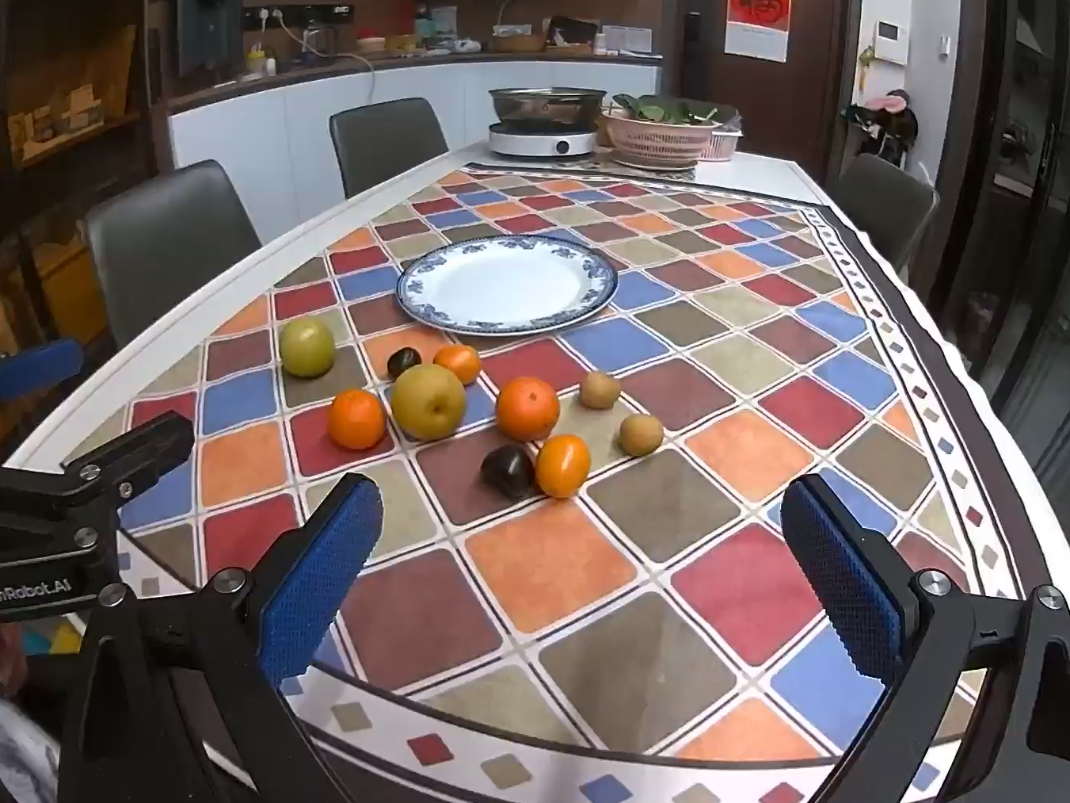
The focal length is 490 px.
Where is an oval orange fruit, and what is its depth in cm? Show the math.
Pixel: (563, 464)
Endpoints: (563, 434), (563, 498)
Size in the image = 498 - 434 = 64 px
Real size ≈ 3.6 cm
Distance from the camera = focal length · real size / size in the image = 490 · 3.6 / 64 = 27.6 cm
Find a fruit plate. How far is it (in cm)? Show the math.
Pixel: (510, 284)
Endpoints: (397, 296), (616, 274)
Size in the image = √((616 - 397)² + (296 - 274)²) = 220 px
Real size ≈ 21.7 cm
Distance from the camera = focal length · real size / size in the image = 490 · 21.7 / 220 = 48.3 cm
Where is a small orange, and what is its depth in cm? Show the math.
Pixel: (527, 410)
Endpoints: (495, 409), (559, 409)
Size in the image = 559 - 495 = 64 px
Real size ≈ 4.0 cm
Distance from the camera = focal length · real size / size in the image = 490 · 4.0 / 64 = 30.6 cm
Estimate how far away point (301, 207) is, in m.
1.214
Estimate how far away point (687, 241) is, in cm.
62.0
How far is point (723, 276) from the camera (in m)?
0.534
